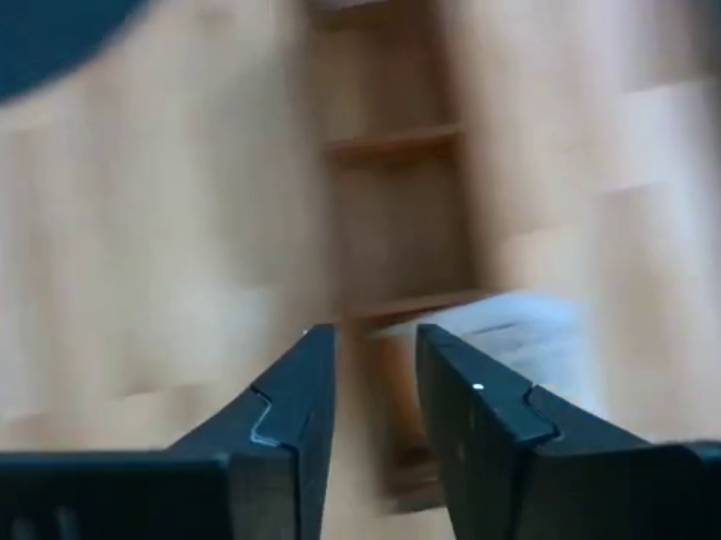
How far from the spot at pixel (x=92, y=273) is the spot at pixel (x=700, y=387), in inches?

13.2

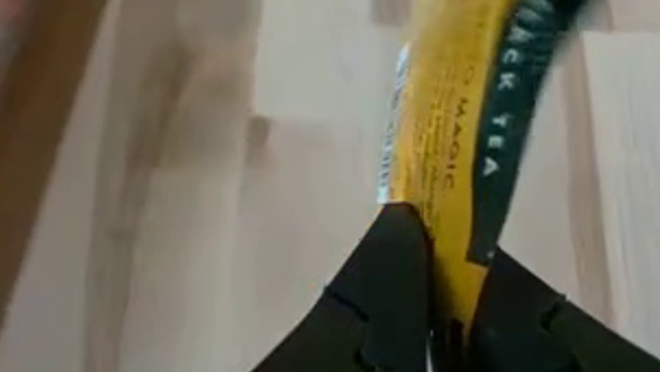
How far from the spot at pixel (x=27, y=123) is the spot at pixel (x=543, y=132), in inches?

7.3

